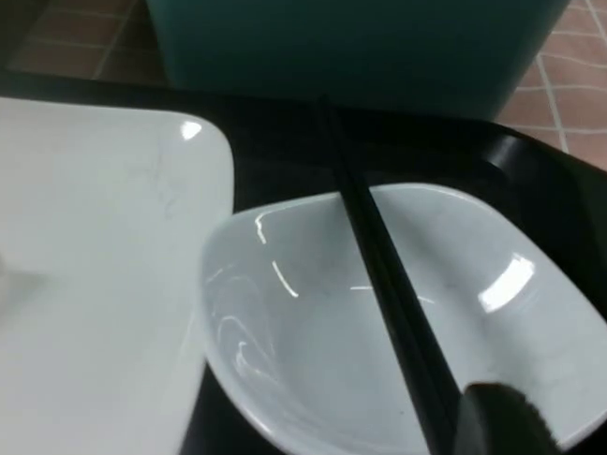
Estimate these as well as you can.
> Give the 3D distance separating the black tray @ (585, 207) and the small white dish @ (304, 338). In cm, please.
13.1
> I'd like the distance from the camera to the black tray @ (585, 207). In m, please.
0.354
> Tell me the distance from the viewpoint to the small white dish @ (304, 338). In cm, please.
31.5
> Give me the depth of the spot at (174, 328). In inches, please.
12.2
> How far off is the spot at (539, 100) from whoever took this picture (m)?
0.468
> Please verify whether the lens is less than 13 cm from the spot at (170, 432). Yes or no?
no
